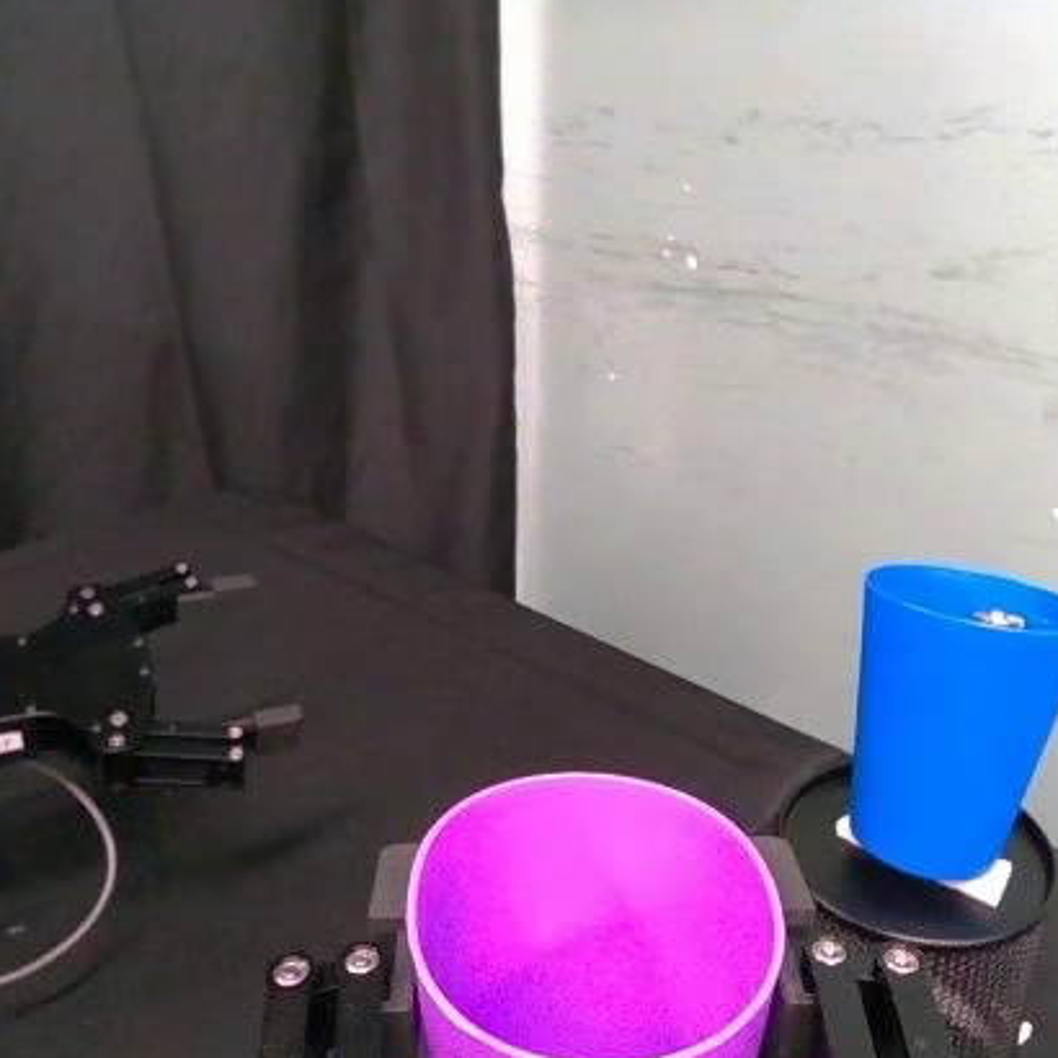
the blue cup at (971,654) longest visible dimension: 9.2cm
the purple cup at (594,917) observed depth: 16.7cm
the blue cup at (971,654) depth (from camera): 27.0cm
